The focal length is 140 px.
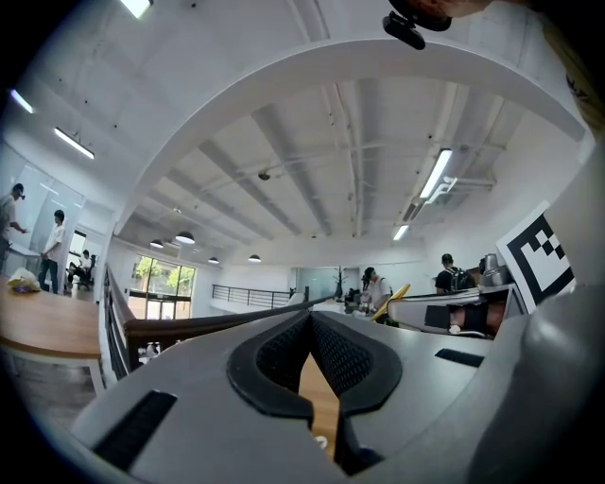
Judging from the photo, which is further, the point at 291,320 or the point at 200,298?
the point at 200,298

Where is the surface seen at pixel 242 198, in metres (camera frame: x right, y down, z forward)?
(-1.799, -1.244, 3.830)

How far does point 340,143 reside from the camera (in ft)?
6.507

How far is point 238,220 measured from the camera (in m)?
4.696

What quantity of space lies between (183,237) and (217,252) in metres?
3.619

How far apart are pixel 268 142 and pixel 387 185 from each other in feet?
8.709

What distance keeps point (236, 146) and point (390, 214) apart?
443.7cm

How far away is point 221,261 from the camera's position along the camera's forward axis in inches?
245.57

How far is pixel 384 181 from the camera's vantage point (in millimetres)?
2791

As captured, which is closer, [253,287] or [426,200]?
[426,200]

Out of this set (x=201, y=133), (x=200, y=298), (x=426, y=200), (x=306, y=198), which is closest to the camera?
(x=201, y=133)

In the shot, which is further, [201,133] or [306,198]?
[306,198]

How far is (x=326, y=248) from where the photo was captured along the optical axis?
562.7cm

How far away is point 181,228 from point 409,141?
290.12 inches

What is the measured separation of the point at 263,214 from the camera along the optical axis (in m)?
4.681

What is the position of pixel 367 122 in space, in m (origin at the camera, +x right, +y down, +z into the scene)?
(0.918, -1.759, 1.654)

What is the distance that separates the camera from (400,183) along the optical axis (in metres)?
2.777

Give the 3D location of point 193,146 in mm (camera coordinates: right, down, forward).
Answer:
(-871, -744, 823)

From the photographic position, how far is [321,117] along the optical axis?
1.755 m

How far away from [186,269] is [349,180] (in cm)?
727.8

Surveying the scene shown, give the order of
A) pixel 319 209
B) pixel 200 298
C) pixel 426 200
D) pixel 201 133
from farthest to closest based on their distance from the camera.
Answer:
pixel 200 298
pixel 319 209
pixel 426 200
pixel 201 133

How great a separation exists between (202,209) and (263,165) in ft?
8.925

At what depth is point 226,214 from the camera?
422.6 cm
